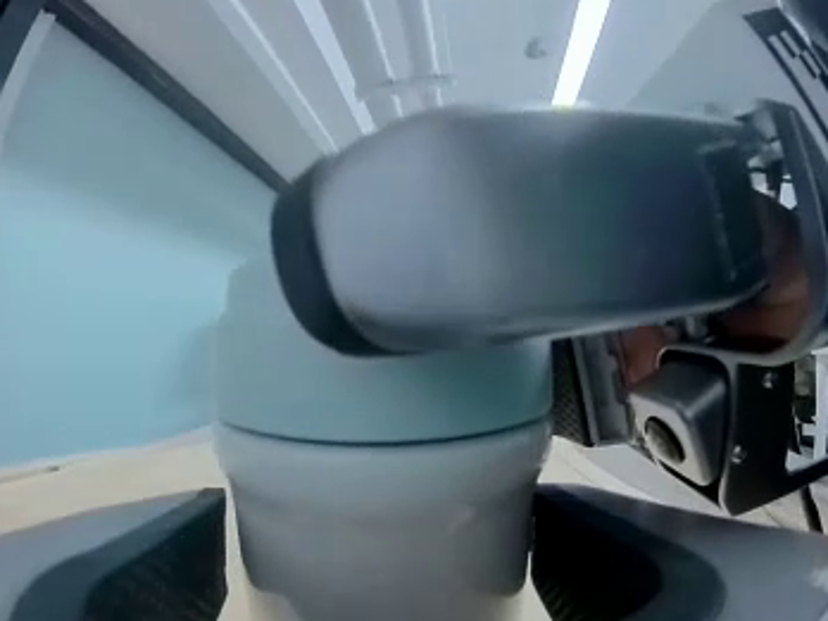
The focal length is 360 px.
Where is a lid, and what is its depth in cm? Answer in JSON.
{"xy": [372, 396], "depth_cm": 5.7}
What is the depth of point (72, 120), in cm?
72.0
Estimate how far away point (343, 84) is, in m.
1.434
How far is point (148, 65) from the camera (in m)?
0.885
